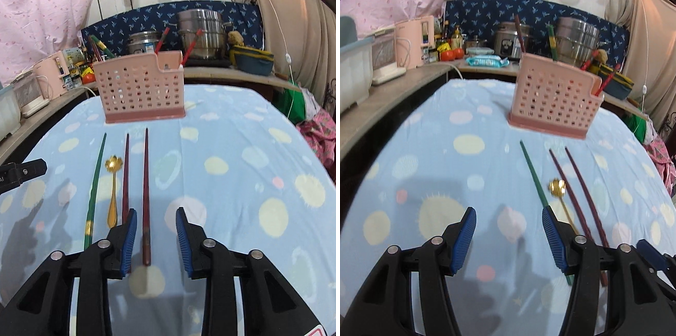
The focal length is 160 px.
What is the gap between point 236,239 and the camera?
0.14 metres

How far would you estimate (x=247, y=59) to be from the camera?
1.932ft

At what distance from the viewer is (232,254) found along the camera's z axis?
73 millimetres

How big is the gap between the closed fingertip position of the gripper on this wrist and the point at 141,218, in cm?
4.7

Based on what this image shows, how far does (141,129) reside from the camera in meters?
0.30

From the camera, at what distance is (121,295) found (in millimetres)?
107

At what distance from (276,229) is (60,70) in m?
0.99

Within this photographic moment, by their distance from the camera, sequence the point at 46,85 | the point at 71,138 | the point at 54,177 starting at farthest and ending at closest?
1. the point at 46,85
2. the point at 71,138
3. the point at 54,177

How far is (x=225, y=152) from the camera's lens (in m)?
0.23

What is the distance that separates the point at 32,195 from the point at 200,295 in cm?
29.0

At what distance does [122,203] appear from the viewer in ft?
0.60

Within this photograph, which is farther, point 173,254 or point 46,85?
point 46,85

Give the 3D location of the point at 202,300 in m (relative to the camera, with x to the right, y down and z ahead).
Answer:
(0.032, 0.113, 0.100)

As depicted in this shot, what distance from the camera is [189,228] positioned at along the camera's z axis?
9.3 cm

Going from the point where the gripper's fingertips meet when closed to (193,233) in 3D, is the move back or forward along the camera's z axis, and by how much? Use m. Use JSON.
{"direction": "back", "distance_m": 0.039}

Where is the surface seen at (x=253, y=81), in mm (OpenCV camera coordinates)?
(393, -395, 574)

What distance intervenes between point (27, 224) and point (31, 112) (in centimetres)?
59.1

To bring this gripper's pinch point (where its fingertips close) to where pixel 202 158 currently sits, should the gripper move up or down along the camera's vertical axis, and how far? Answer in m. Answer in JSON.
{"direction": "up", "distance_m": 0.055}

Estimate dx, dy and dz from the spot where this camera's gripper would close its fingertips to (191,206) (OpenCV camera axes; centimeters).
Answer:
(3.5, 0.1, 4.8)

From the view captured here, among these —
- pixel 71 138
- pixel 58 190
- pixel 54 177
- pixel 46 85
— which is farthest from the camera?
pixel 46 85

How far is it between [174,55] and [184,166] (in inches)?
10.12

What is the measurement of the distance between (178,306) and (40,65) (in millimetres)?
964

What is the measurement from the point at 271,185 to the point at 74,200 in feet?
0.89

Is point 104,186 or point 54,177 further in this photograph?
point 54,177

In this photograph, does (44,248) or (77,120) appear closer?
(44,248)

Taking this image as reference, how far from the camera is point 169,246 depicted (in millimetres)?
143

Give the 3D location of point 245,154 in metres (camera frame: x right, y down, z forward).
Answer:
(0.121, -0.021, 0.228)
